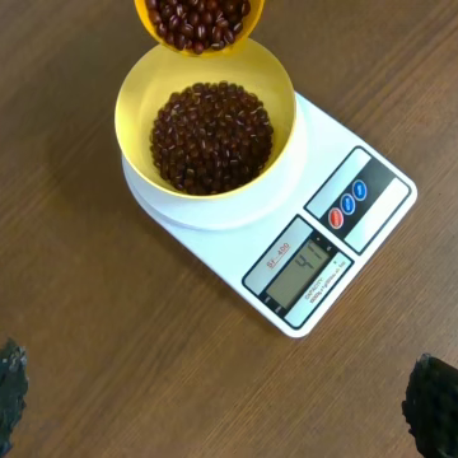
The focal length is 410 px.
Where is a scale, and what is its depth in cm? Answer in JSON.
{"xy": [289, 237], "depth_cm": 31.1}
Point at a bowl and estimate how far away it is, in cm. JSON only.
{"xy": [164, 71], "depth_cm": 29.9}
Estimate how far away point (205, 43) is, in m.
0.220
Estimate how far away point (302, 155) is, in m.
0.314
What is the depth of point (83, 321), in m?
0.330
